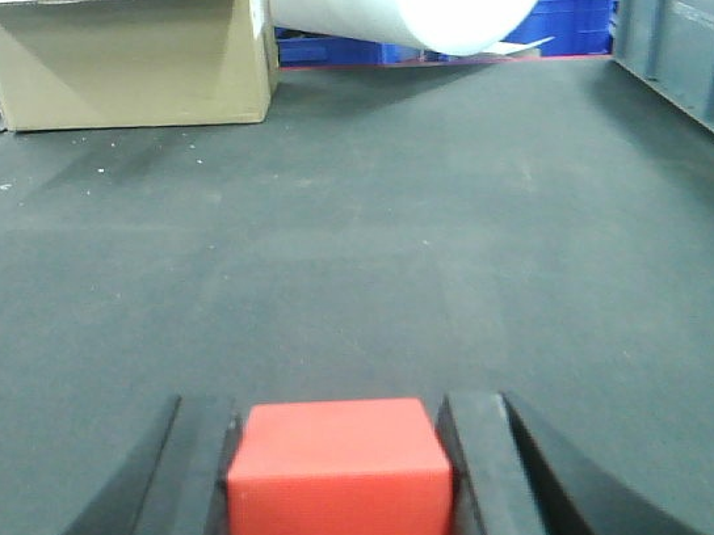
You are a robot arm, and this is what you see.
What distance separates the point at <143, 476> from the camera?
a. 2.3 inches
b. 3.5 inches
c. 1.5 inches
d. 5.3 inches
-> b. 3.5 inches
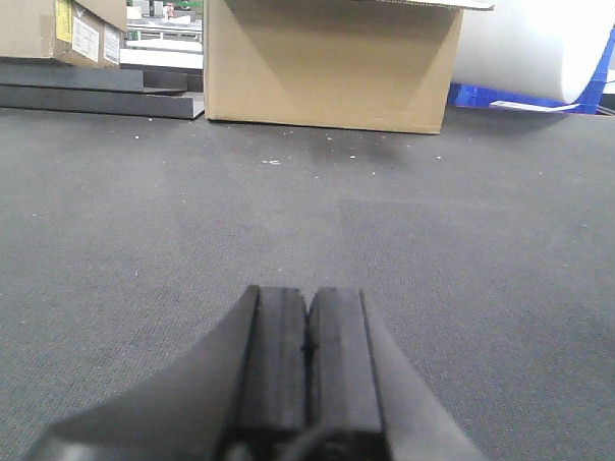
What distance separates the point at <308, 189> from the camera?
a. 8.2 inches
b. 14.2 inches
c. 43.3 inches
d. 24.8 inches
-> d. 24.8 inches
